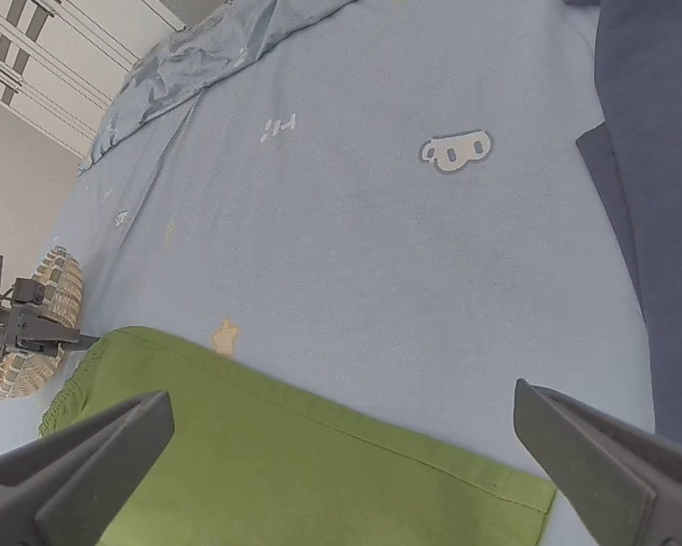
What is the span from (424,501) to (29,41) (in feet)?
6.844

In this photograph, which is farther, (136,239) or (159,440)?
(136,239)

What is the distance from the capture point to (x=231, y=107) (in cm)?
51.2

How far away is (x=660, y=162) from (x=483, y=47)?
0.584 ft

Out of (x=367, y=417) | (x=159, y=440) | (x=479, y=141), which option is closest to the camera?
(x=159, y=440)

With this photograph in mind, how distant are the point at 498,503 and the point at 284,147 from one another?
1.144 feet

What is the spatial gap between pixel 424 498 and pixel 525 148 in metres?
0.204

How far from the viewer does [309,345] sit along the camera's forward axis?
0.832 feet

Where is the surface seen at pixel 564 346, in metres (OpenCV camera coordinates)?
(0.106, 0.038, 0.164)

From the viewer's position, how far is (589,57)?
0.659 feet

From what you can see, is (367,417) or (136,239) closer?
(367,417)

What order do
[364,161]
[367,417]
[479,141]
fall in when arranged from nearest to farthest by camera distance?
1. [367,417]
2. [479,141]
3. [364,161]

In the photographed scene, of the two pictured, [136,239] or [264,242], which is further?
[136,239]

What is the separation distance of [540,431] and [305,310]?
20.1 centimetres

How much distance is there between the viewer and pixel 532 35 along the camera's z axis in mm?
235

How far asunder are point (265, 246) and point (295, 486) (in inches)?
7.65

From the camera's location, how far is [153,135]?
0.719 m

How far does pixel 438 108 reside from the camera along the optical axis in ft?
0.877

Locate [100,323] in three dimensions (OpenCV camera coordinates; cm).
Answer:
(-33.8, 8.1, 47.4)

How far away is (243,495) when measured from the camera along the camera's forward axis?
217 millimetres

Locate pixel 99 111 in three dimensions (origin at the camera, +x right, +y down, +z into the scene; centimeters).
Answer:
(-126.6, -80.0, 159.4)

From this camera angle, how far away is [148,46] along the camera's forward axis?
118.6 cm

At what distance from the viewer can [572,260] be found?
17.5 centimetres
